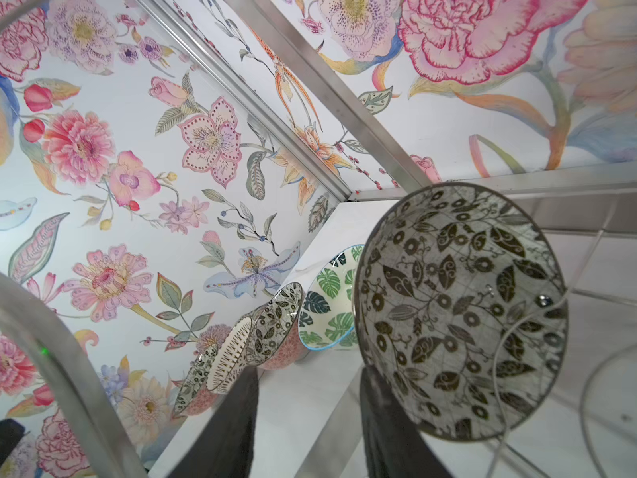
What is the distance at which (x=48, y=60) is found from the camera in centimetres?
46.1

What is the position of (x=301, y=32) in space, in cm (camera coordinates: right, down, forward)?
(-2.4, -26.2, 35.2)

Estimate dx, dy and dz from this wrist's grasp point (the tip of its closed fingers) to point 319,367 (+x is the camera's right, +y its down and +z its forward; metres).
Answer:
(0.003, 0.099, 0.237)

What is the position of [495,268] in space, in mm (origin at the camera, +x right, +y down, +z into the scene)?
(111, 17, 173)

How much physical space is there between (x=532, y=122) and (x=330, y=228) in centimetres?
37.7

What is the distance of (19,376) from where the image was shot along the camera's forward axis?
492 mm

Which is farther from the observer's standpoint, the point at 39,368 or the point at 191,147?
the point at 191,147

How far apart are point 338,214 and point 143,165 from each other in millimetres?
418

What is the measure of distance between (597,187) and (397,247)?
0.660 ft

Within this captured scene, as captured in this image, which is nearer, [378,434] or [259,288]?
[378,434]

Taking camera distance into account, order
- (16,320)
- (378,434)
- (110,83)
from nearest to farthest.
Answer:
(378,434) → (16,320) → (110,83)

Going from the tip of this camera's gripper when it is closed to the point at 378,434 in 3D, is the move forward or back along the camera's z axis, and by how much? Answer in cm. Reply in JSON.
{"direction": "back", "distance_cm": 2.0}

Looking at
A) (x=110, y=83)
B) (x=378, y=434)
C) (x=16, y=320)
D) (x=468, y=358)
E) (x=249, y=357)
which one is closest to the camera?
(x=378, y=434)

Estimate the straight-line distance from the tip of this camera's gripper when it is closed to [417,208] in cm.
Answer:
10.1

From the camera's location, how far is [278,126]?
1.935ft

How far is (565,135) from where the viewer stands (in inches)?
9.70

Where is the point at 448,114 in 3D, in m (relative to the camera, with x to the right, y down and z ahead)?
(0.147, -0.133, 0.308)

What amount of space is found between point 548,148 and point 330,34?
0.267m

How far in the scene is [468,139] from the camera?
31.6 centimetres

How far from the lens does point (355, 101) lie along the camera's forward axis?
0.175 meters

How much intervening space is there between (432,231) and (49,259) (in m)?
0.672

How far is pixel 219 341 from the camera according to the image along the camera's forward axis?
619mm

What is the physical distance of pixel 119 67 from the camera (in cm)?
50.0

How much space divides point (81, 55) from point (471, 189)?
699mm

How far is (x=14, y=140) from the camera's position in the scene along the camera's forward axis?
1.492ft

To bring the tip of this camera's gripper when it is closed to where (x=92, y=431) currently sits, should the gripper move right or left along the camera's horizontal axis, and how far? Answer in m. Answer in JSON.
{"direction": "left", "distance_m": 0.109}

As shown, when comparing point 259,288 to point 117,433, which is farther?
point 259,288
